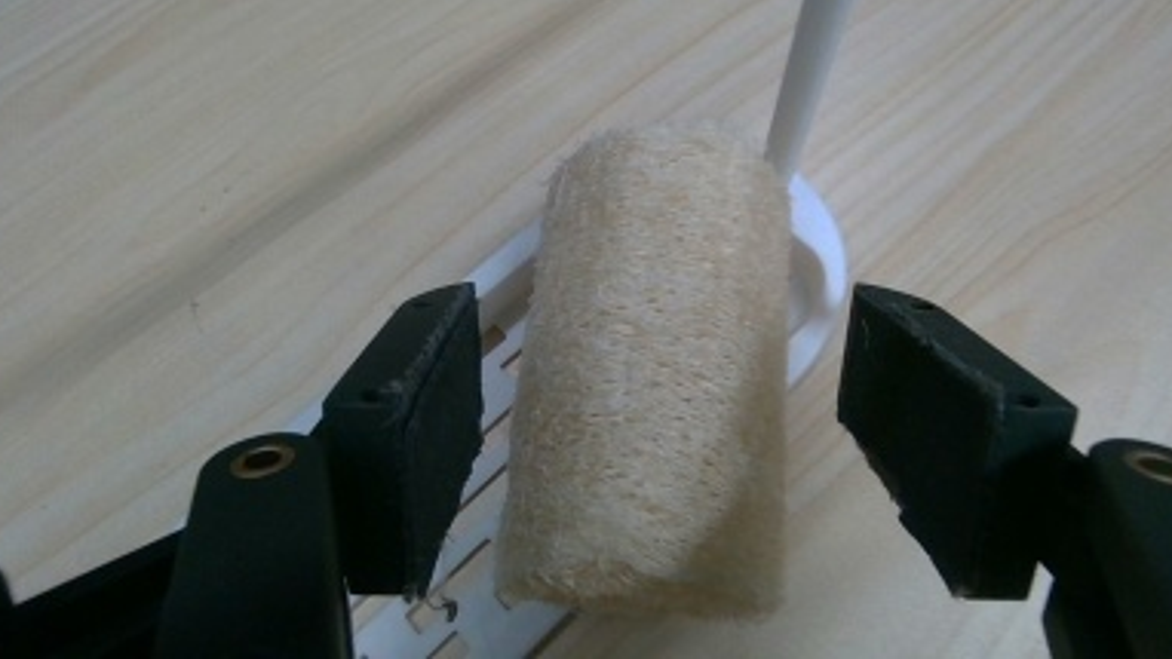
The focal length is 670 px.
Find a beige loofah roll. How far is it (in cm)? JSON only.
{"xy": [651, 384], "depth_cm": 9.8}
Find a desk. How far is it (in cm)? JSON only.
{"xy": [185, 108], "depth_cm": 19.0}
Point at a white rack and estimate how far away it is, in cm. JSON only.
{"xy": [817, 252], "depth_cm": 14.6}
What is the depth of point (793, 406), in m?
0.15
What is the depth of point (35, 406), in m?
0.16
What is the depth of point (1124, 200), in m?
0.17
